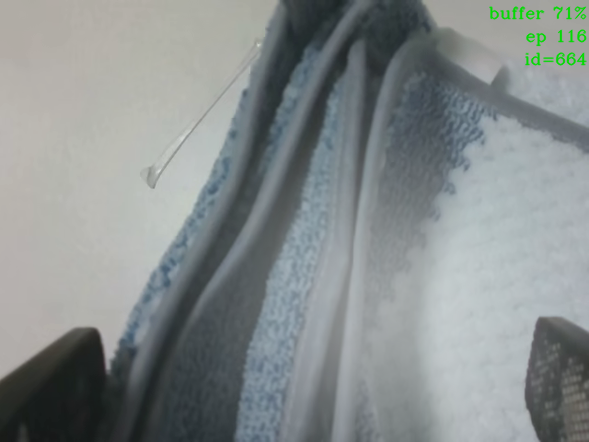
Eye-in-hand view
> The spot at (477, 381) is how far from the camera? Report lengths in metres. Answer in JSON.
{"answer_m": 0.143}
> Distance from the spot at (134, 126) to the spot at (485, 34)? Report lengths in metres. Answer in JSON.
{"answer_m": 0.157}
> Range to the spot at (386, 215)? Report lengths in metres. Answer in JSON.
{"answer_m": 0.155}
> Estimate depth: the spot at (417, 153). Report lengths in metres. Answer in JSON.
{"answer_m": 0.158}
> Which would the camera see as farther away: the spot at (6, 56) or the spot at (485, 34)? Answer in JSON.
{"answer": "spot at (6, 56)"}
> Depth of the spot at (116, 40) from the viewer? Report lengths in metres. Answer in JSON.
{"answer_m": 0.272}
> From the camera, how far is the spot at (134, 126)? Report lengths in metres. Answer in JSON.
{"answer_m": 0.258}
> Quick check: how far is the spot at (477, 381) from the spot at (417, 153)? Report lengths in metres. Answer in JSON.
{"answer_m": 0.063}
